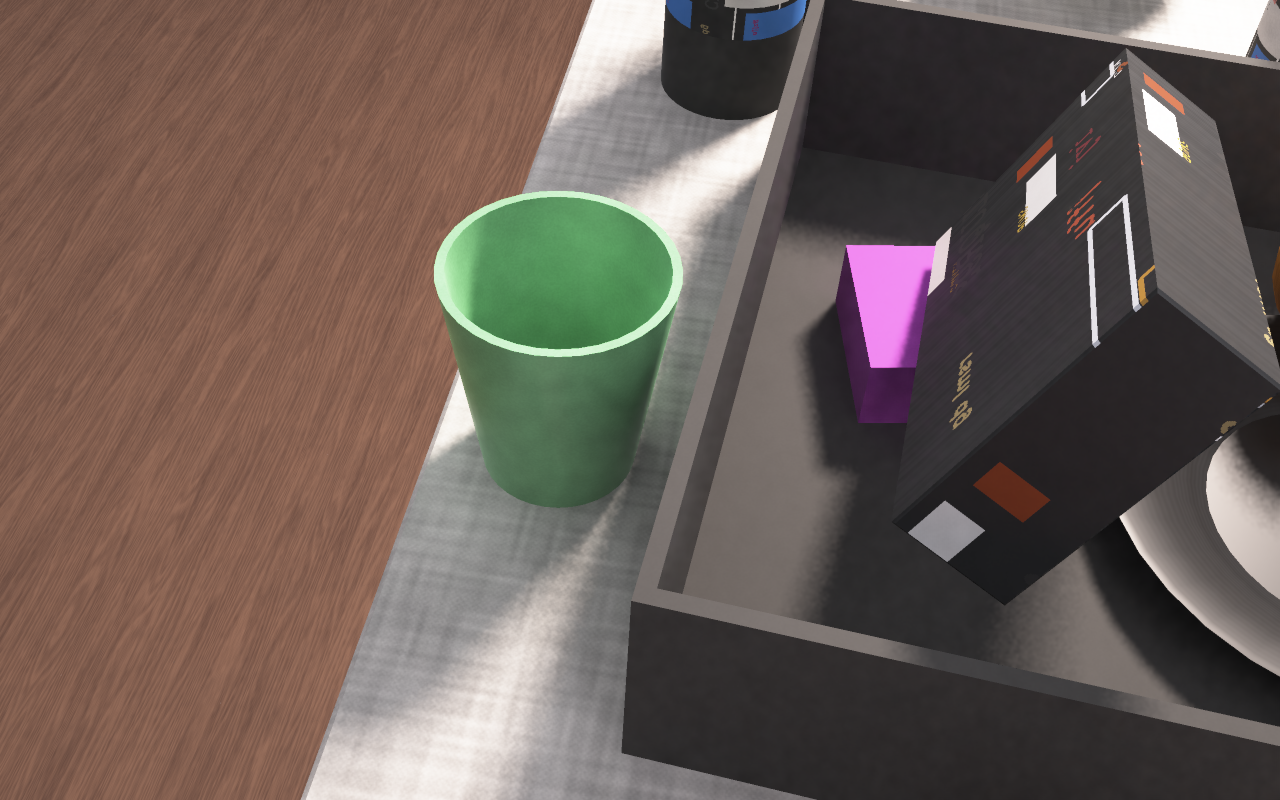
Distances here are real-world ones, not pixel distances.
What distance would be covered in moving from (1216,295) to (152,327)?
161.9cm

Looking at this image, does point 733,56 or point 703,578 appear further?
point 733,56

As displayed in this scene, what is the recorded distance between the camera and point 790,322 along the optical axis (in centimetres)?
52.0

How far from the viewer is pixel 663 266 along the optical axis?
1.410 ft

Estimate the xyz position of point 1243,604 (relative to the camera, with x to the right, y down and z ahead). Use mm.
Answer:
(184, 62, 426)

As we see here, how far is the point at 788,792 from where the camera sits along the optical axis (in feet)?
1.29

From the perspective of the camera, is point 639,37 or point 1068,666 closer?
point 1068,666

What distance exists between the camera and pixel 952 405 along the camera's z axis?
378mm

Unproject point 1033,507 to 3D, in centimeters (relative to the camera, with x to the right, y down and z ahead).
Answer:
(9.8, 2.7, 34.9)

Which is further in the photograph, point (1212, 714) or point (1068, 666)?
point (1068, 666)

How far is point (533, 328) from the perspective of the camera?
0.47 meters

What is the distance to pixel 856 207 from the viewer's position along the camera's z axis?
56.8cm

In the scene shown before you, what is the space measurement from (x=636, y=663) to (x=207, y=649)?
1.19 m

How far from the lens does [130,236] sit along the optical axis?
1.88 metres

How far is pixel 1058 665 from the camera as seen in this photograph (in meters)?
0.42

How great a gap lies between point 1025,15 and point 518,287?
0.35 m

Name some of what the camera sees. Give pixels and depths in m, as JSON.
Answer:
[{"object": "box", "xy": [1081, 335], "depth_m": 0.332}]

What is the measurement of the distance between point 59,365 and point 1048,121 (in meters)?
1.45
